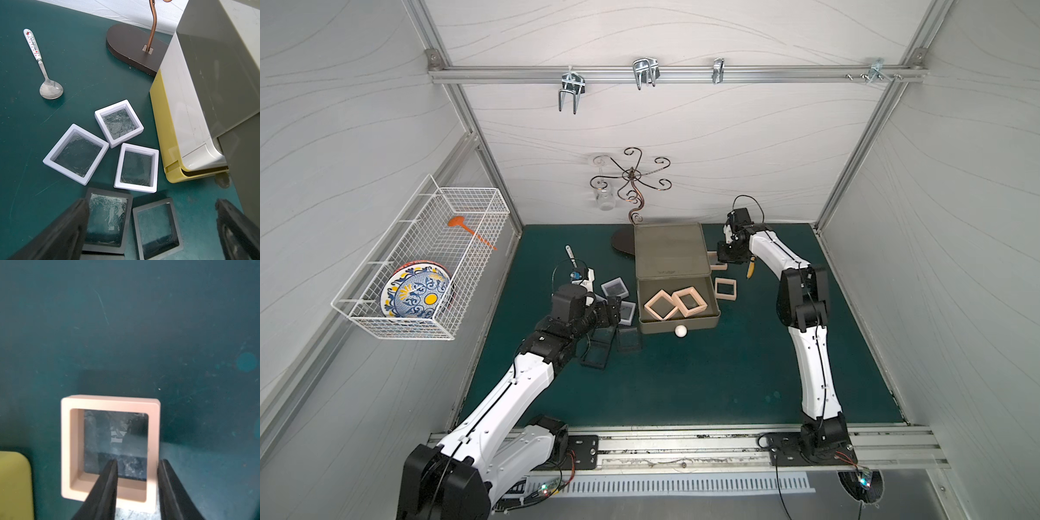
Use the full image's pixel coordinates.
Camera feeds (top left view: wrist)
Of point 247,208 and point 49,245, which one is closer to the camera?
point 49,245

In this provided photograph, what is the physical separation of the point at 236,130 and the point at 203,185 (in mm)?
184

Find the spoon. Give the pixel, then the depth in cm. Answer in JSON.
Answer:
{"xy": [38, 59], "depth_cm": 30.9}

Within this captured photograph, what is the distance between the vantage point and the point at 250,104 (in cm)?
10.8

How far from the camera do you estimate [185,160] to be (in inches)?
8.11

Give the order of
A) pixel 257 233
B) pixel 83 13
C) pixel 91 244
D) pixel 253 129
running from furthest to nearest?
pixel 83 13, pixel 91 244, pixel 253 129, pixel 257 233

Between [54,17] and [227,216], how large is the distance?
0.487 meters

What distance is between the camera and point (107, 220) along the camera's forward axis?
224 mm

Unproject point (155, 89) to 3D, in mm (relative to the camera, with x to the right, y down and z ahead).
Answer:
(55, -81, 303)

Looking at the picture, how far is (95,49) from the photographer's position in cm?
36.0

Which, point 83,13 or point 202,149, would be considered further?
point 83,13

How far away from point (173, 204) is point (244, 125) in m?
0.168

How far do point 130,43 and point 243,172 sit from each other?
0.361 meters

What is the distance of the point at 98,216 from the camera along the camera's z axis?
225mm

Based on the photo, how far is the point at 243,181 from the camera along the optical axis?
0.384 feet

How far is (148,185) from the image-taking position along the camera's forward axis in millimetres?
248

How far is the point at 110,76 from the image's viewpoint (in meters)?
0.334

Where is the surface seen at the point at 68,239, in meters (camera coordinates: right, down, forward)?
(-0.033, 0.056, 0.087)
